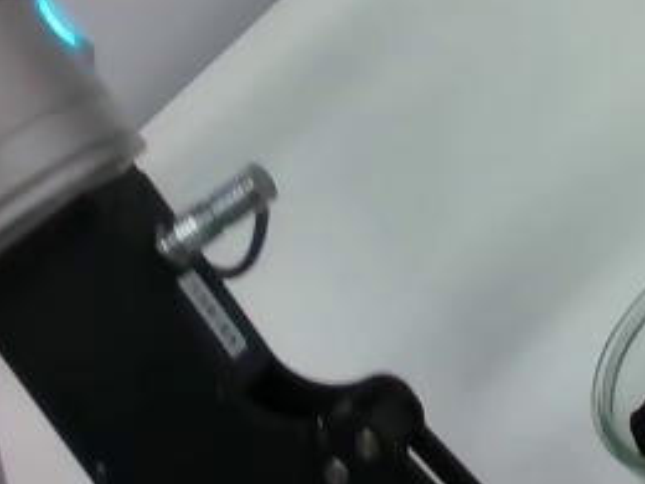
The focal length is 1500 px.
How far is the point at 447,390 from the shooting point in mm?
504

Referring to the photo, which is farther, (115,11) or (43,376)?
(115,11)

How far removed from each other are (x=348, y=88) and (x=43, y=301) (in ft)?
1.269

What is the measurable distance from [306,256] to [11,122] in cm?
31.7

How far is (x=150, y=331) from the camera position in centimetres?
31.5

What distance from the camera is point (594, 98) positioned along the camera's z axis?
0.553 meters

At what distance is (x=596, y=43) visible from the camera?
0.576m

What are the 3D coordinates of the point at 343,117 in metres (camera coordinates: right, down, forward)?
(0.009, -0.056, 0.674)

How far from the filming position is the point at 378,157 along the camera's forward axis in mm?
632

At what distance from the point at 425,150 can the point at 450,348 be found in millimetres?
119

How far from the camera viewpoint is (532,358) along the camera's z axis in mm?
484

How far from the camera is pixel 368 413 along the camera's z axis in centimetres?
31.6

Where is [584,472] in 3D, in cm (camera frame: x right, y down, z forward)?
(7.6, 6.8, 43.7)

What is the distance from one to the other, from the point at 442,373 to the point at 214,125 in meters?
0.286

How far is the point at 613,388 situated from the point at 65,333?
144mm

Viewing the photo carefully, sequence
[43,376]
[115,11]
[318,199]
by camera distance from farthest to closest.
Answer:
[115,11], [318,199], [43,376]

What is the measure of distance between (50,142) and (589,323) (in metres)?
0.221

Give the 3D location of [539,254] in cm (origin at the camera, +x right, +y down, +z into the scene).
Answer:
(7.5, 0.5, 51.7)

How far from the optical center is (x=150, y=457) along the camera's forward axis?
317 millimetres

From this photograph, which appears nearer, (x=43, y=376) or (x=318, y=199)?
(x=43, y=376)

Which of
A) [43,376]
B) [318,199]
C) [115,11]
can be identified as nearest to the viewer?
[43,376]

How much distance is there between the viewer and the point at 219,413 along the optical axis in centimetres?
31.3
